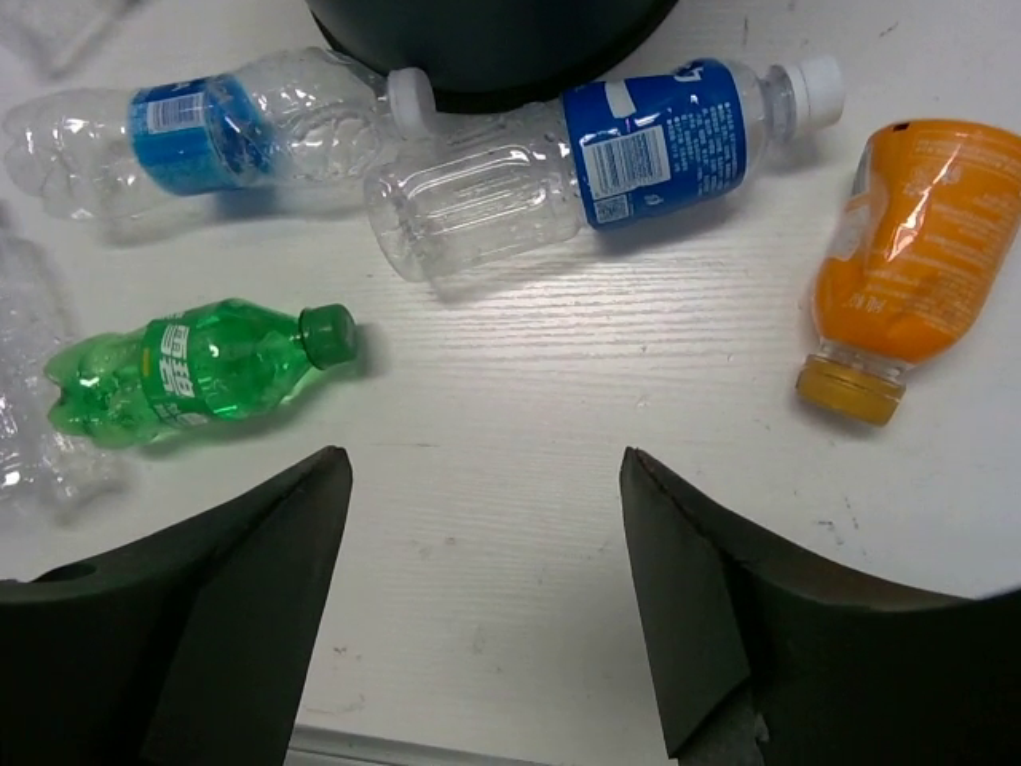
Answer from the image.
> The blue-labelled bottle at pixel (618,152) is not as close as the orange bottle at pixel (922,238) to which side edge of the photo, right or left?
right
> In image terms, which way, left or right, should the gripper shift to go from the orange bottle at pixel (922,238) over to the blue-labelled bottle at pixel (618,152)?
left
